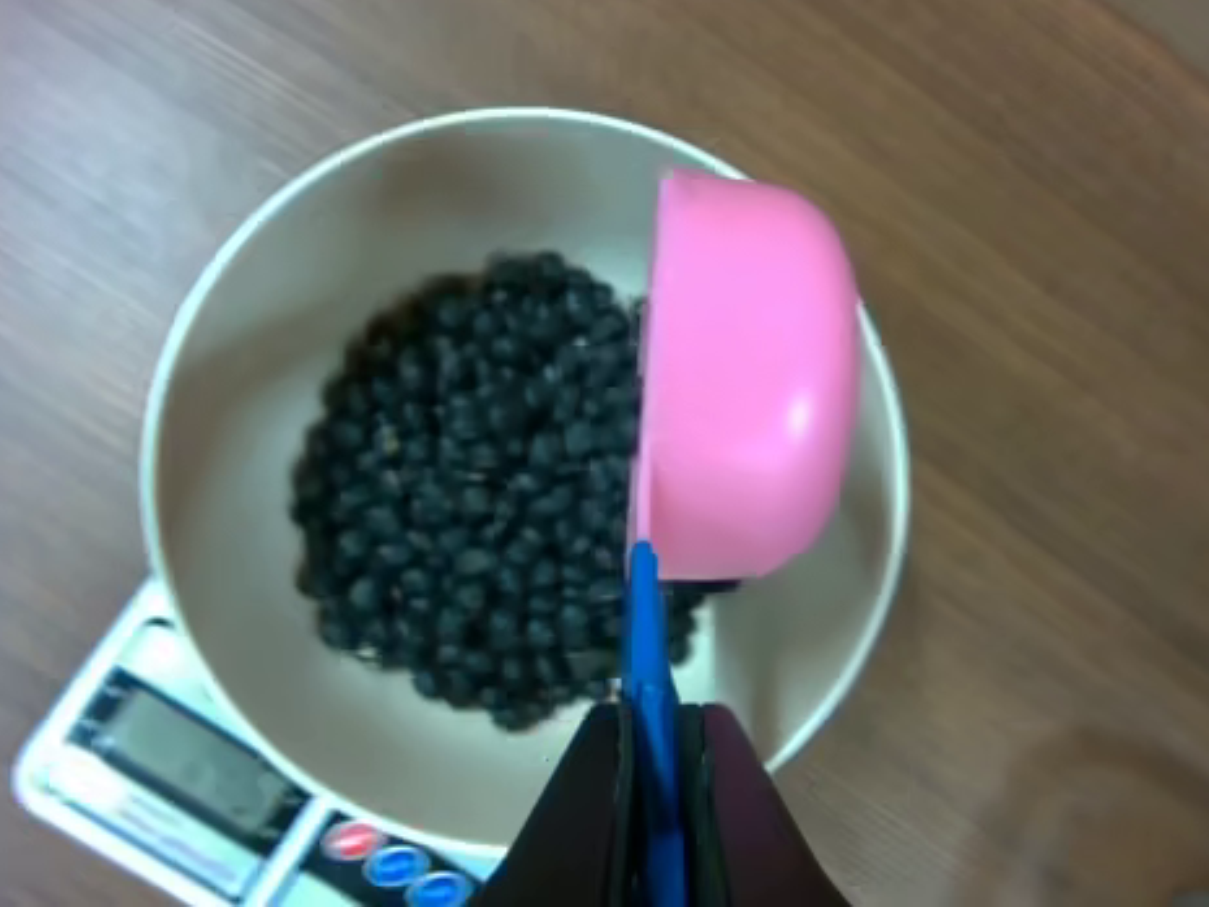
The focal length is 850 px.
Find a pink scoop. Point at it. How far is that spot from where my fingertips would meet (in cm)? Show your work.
Where the fingertips would meet: at (662, 747), depth ≈ 9.5 cm
Pink scoop: at (747, 375), depth ≈ 12.6 cm
Ahead = object depth − fingertip depth = 12.6 − 9.5 = 3.1 cm
Right of the fingertips ≈ 1.3 cm
Down from the fingertips ≈ -4.4 cm
Total distance = √(ahead² + right² + down²) = √(3.1² + 1.3² + (-4.4)²) = 5.5 cm
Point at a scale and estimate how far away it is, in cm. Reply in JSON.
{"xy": [152, 749], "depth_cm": 23.5}
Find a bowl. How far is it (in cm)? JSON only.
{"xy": [206, 385], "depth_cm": 18.6}
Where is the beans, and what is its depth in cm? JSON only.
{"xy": [466, 466], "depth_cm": 22.4}
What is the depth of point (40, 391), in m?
0.26
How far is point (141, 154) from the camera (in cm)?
28.1
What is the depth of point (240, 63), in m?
0.29
